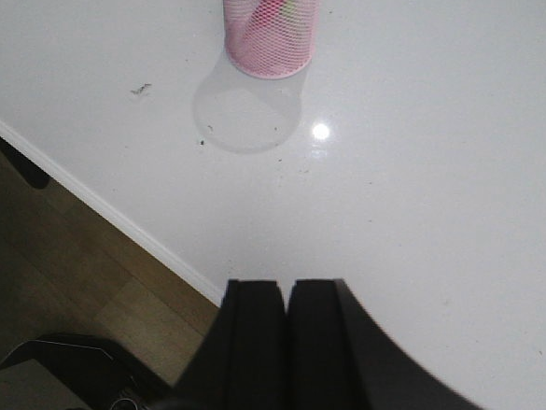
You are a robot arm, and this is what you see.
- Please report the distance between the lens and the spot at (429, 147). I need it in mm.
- 380 millimetres
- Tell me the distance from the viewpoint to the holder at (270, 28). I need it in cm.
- 34.8 centimetres
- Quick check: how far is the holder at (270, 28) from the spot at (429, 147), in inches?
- 6.4 inches
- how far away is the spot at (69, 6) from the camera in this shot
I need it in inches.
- 16.9 inches
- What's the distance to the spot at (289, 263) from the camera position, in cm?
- 33.8 centimetres
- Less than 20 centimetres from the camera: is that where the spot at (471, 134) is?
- No
